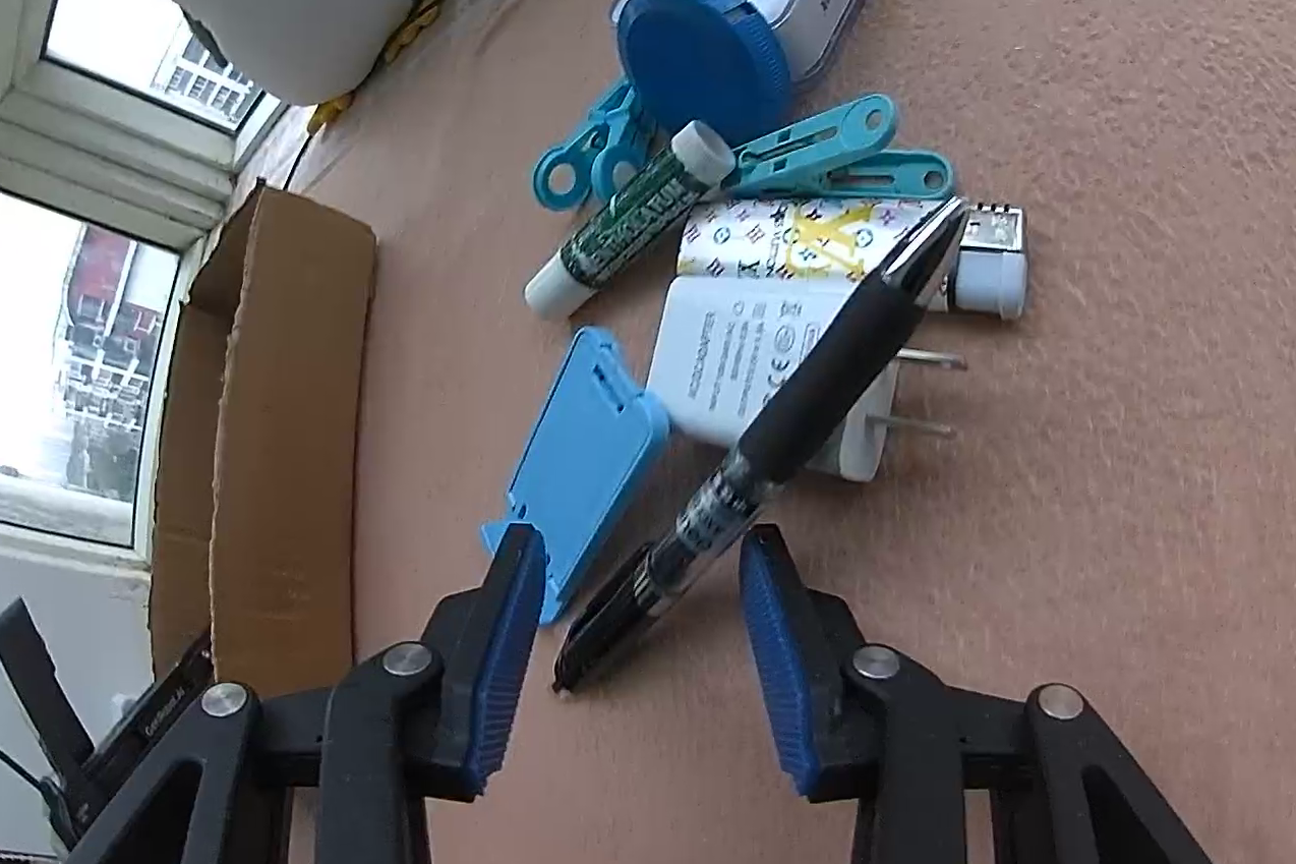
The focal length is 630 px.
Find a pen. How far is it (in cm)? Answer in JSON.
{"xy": [888, 303], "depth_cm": 8.7}
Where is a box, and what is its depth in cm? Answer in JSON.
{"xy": [260, 409], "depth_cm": 20.7}
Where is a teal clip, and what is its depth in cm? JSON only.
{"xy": [786, 161], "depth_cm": 12.8}
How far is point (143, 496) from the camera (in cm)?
50.8
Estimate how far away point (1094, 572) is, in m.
0.088
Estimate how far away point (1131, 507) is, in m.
0.087
